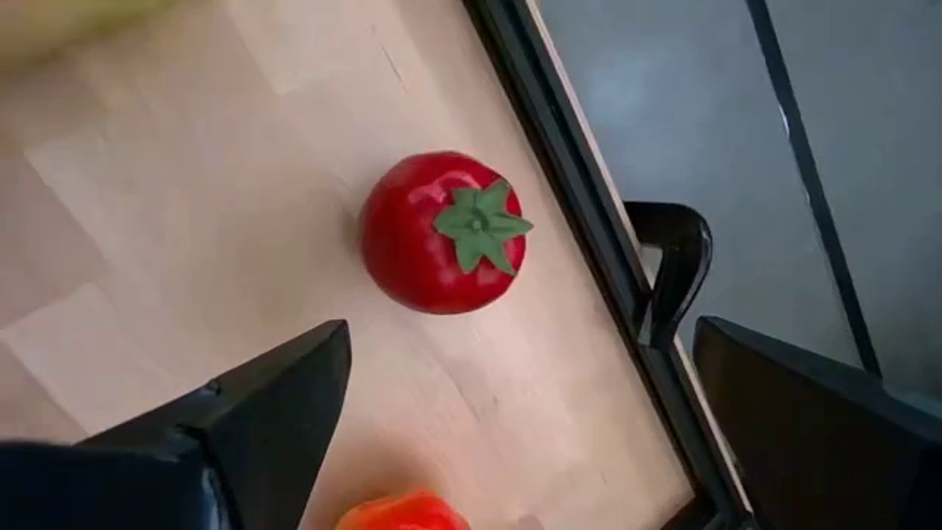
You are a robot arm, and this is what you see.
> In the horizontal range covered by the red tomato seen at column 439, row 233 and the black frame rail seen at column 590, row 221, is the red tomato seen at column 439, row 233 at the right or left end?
left
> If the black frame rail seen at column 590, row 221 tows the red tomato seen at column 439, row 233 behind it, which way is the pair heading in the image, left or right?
right
